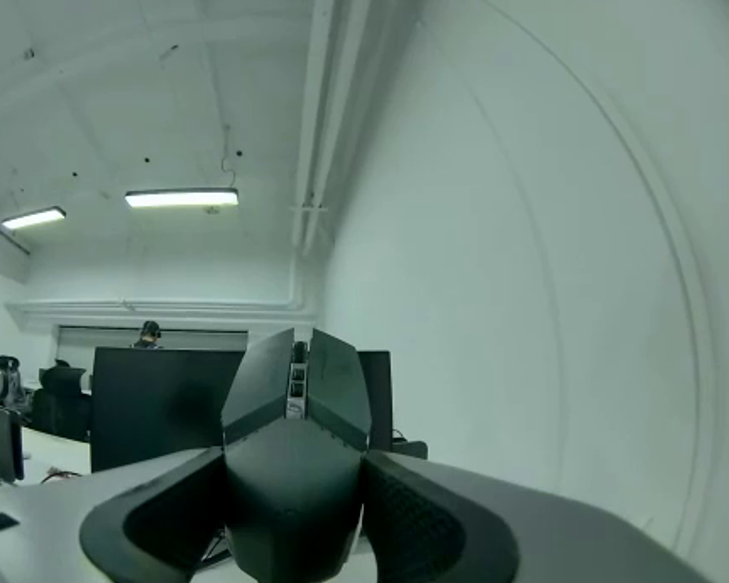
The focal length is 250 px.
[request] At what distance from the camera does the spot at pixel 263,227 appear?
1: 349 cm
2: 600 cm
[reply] 1
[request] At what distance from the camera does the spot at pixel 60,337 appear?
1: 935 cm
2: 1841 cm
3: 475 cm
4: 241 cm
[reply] 4
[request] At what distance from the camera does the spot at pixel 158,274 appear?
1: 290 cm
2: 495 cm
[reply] 1
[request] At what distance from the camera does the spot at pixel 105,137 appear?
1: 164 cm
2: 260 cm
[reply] 1
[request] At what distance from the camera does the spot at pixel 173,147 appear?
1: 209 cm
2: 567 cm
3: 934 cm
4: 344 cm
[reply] 1
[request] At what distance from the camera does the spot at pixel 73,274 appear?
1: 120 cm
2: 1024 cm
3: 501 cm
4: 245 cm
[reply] 4
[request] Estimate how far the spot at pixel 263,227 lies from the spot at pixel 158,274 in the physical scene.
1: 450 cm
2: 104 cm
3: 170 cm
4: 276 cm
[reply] 3
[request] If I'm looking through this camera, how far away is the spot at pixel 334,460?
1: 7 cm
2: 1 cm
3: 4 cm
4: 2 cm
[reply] 1
